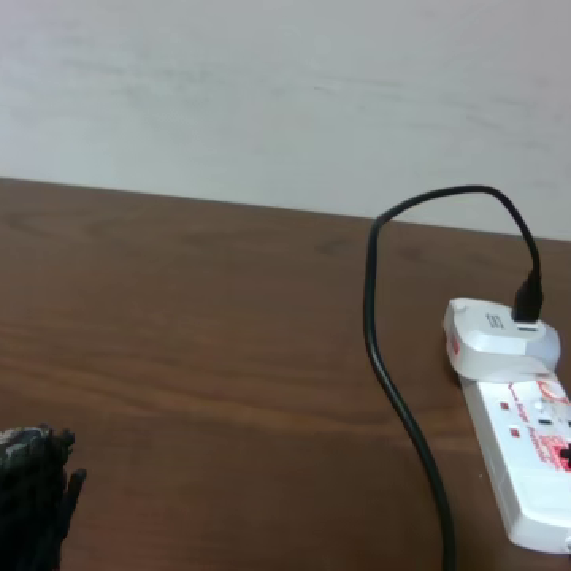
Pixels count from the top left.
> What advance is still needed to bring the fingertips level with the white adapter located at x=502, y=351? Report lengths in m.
0.209
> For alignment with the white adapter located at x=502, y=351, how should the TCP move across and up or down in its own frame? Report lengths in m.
0.121 right, 0.104 down
